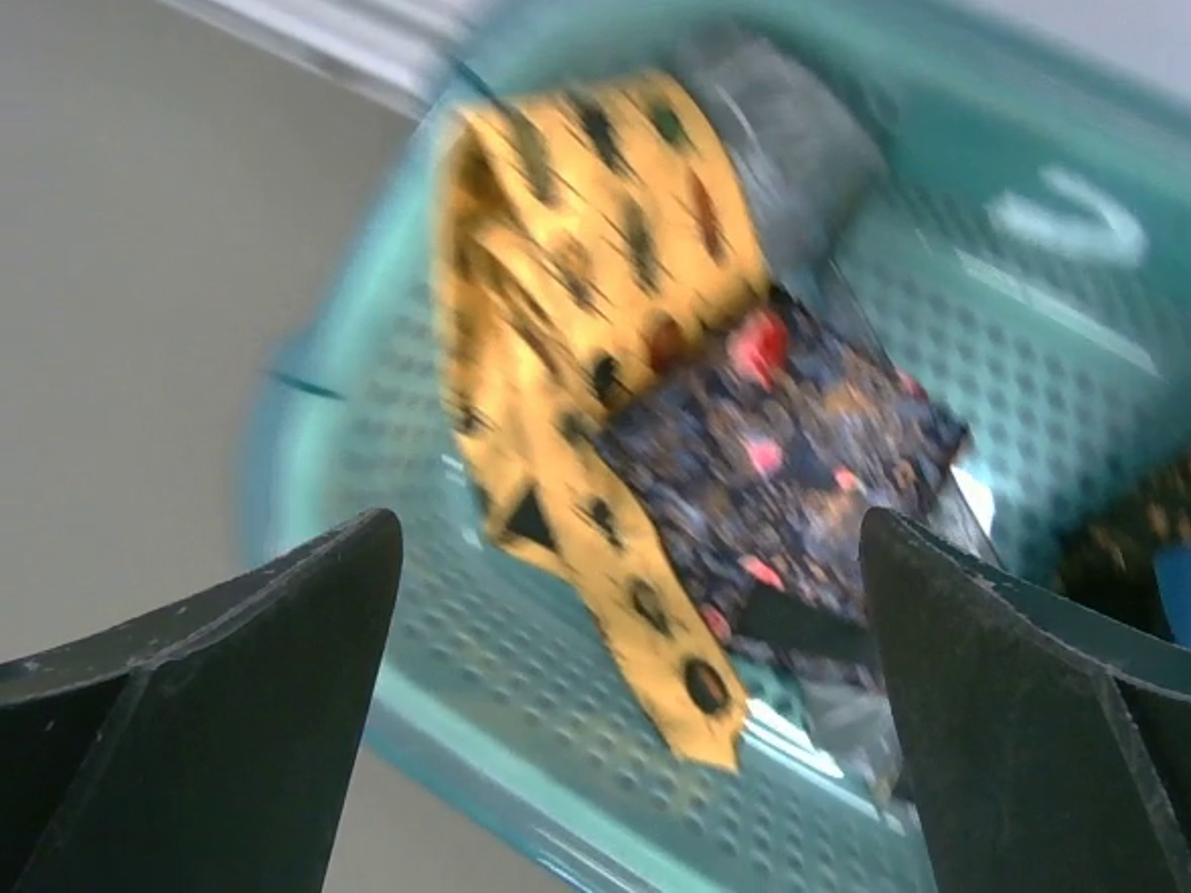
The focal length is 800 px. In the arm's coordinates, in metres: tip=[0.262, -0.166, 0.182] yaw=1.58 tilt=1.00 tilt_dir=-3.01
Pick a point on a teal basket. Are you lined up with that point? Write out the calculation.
Teal basket: at (404, 732)
Spot straight below the gripper: (680, 515)
Gap right in the image ≈ -0.076 m
Gap up in the image ≈ -0.061 m
Image right, in the arm's axes = (cos(yaw), sin(yaw)) = (cos(1.58), sin(1.58)) = (-0.009, 1.000)
Image up, in the arm's axes = (-sin(yaw), cos(yaw)) = (-1.000, -0.009)
Move = gap right * image right + gap up * image up = -0.076 * (-0.009, 1.000) + (-0.061) * (-1.000, -0.009) = (0.062, -0.075) m
Target = tip + move = (0.262, -0.166) + (0.062, -0.075) = (0.324, -0.241) m
Length of the move = sqrt(0.062^2 + (-0.075)^2) = 0.097 m
Lined up (within 0.02 m)? 0.097 >= 0.02, so no
